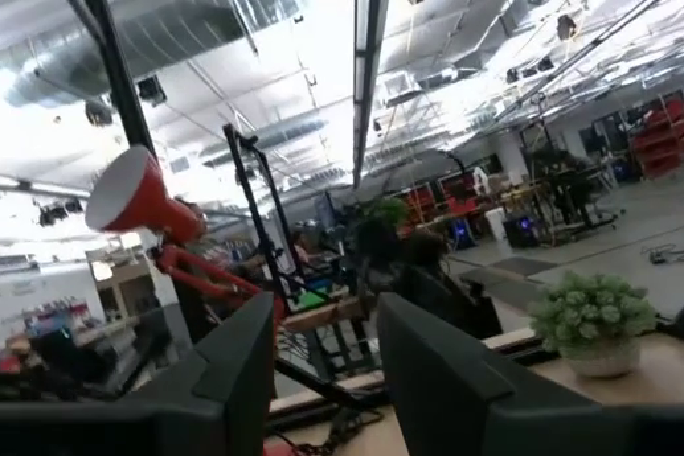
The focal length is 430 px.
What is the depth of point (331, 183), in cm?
594.1
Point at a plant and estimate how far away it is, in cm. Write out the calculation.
Position in the image: (593, 311)
Edge pixels: (589, 277), (595, 344)
Apparent size = √((595 - 589)² + (344 - 277)²) = 67 px
Real size ≈ 9.1 cm
Distance = focal length · real size / apparent size = 430 · 9.1 / 67 = 58.4 cm
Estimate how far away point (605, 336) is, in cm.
56.1
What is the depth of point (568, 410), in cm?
4.7
